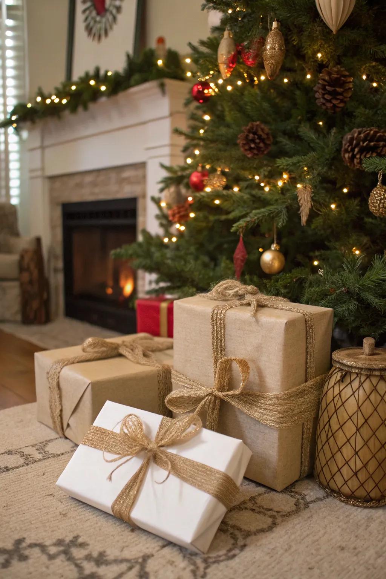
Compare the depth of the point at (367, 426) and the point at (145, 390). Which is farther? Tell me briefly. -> Looks like the point at (145, 390).
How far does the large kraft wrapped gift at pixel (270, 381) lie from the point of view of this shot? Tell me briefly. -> Looks like 1.50 m.
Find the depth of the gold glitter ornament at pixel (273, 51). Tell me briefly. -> Depth: 1.68 m.
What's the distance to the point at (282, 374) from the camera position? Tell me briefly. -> The depth is 1.49 m.
